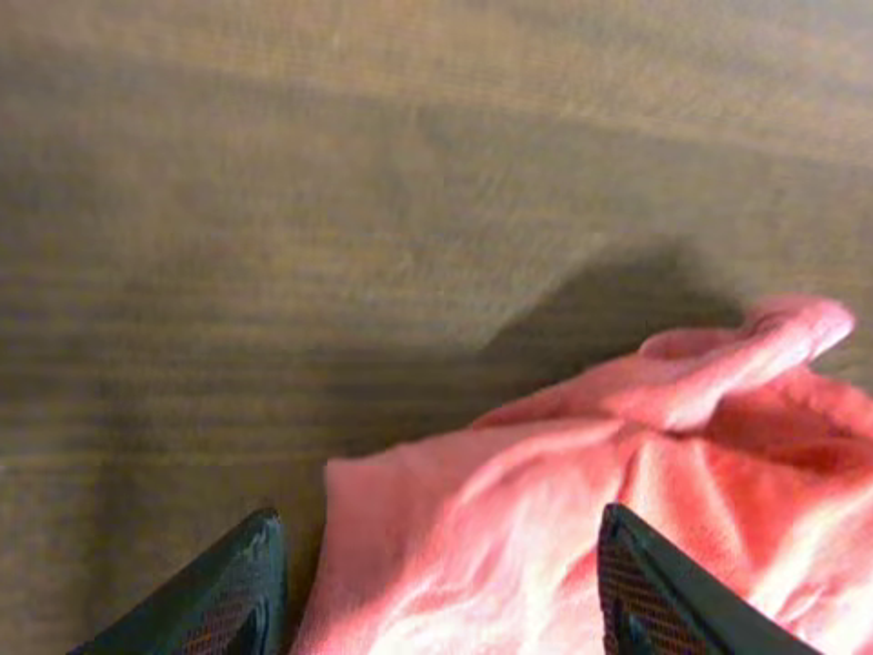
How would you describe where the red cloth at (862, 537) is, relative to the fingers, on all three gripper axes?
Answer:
It's 4.8 in right, 2.3 in down and 2.2 in forward.
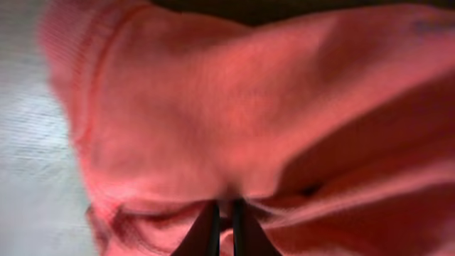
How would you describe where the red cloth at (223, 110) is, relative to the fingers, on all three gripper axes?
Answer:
It's 0.0 in left, 1.5 in up and 0.7 in forward.
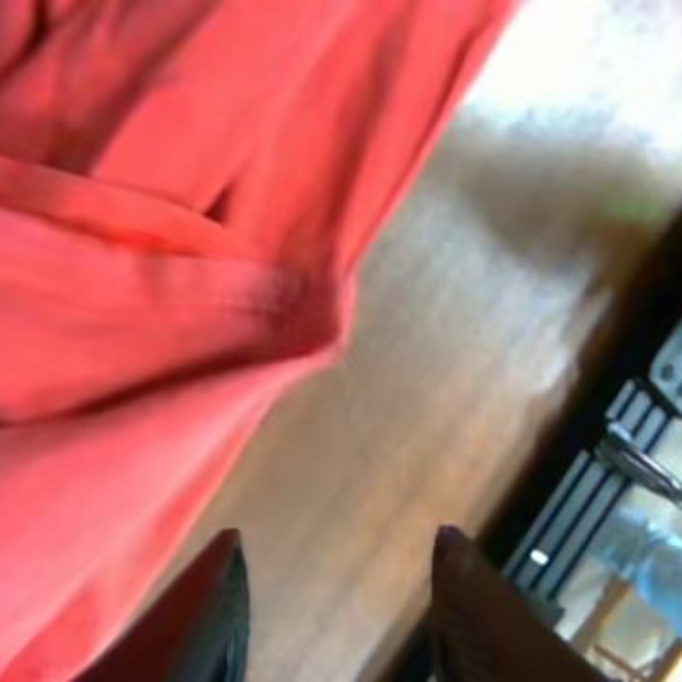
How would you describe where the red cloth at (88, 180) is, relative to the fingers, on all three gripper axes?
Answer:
It's 3.2 in left, 1.3 in up and 5.1 in forward.
